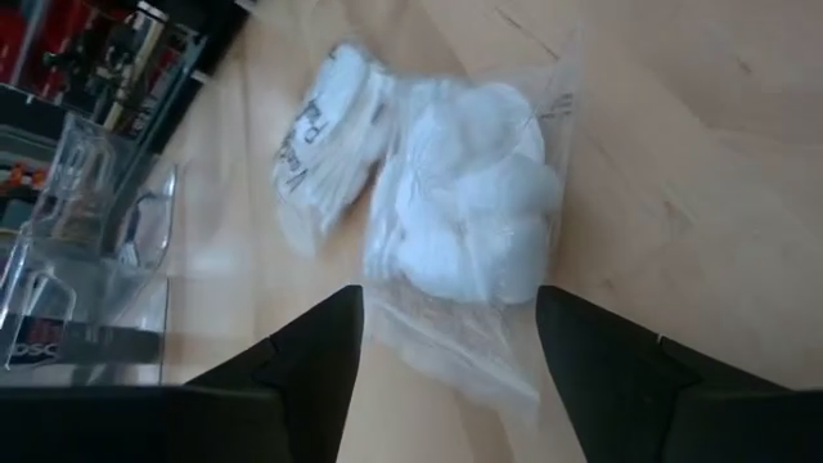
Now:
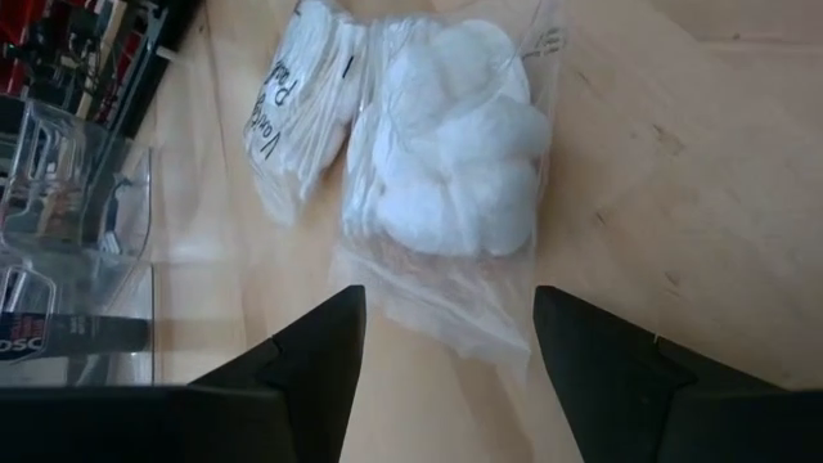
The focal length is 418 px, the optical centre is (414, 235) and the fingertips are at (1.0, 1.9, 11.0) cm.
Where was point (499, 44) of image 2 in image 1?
[517, 105]
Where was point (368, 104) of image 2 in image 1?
[394, 155]
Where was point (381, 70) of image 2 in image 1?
[407, 124]
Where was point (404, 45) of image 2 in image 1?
[429, 103]
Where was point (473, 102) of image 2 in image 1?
[491, 158]
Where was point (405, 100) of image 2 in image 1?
[428, 154]
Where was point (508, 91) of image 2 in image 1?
[524, 150]
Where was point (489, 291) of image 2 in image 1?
[500, 338]
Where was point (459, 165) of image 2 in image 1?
[475, 216]
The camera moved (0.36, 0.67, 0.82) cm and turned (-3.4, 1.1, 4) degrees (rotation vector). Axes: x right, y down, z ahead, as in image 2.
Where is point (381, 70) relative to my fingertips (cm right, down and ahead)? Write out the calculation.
Match in image 1: (407, 124)
Lens distortion: small
With the camera's turn undone = (407, 124) rotated by (3.4, -1.1, -4) degrees = (390, 98)
Shift in y = 98 - 70 = 28 px
Pixels from centre = 98 - 235 = -137 px
Depth = (focal length * move down - pixels from centre * move ahead) / shift = (418 * 0.67 - (-137) * 0.82) / 28 = (280.06 - (-112.34)) / 28 = 392.4 / 28 = 14.0 cm
Right of the camera = (x - centre x) * depth / focal length = (381 - 414) * 14.0 / 418 = -1.1 cm
Down from the camera = (y - centre y) * depth / focal length = (70 - 235) * 14.0 / 418 = -5.5 cm
From the fingertips = (right, down, depth) - fingertips = (-1.1, -5.5, 14.0) - (1.0, 1.9, 11.0) = (-2.1, -7.4, 3.0) cm
Would the fingertips close on that exact spot? no
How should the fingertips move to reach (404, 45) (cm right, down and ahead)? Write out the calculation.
Match in image 1: (429, 103)
Lens distortion: small
With the camera's turn undone = (429, 103) rotated by (3.4, -1.1, -4) degrees = (411, 75)
Shift in y = 75 - 45 = 30 px
Pixels from centre = 75 - 235 = -160 px
Depth = (focal length * move down - pixels from centre * move ahead) / shift = (418 * 0.67 - (-160) * 0.82) / 30 = (280.06 - (-131.2)) / 30 = 411.26 / 30 = 13.7 cm
Right of the camera = (x - centre x) * depth / focal length = (404 - 414) * 13.7 / 418 = -0.3 cm
Down from the camera = (y - centre y) * depth / focal length = (45 - 235) * 13.7 / 418 = -6.2 cm
From the fingertips = (right, down, depth) - fingertips = (-0.3, -6.2, 13.7) - (1.0, 1.9, 11.0) = (-1.3, -8.1, 2.7) cm
Would the fingertips close on that exact spot? no
